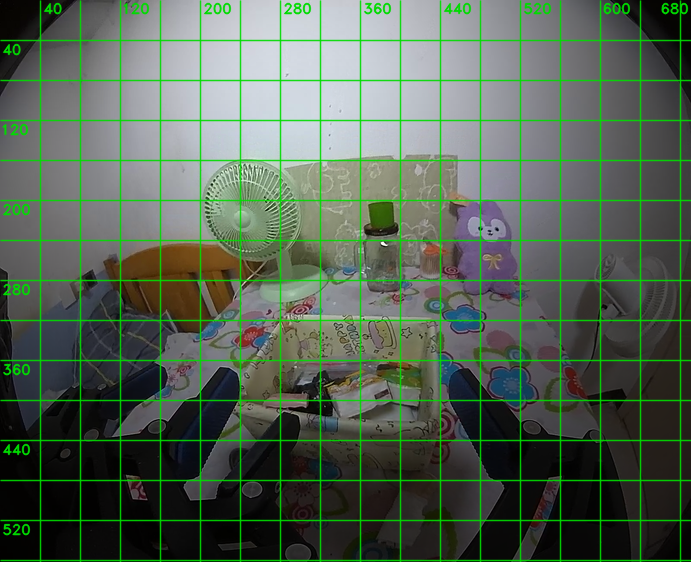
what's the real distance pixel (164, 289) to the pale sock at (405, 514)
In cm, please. Somewhere around 108.9cm.
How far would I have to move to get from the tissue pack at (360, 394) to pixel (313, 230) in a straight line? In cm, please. My estimate is 54.4cm.
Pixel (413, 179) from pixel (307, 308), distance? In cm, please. I'd say 38.4cm.
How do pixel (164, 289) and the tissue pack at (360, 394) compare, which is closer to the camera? It's the tissue pack at (360, 394).
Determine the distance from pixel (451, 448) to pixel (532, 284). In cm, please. 58.4cm or so.
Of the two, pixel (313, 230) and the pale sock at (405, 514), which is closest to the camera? That's the pale sock at (405, 514).
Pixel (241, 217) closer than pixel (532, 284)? Yes.
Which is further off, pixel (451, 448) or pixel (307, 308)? Pixel (307, 308) is more distant.
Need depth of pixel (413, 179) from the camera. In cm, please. The camera is 56.5cm from pixel (413, 179).
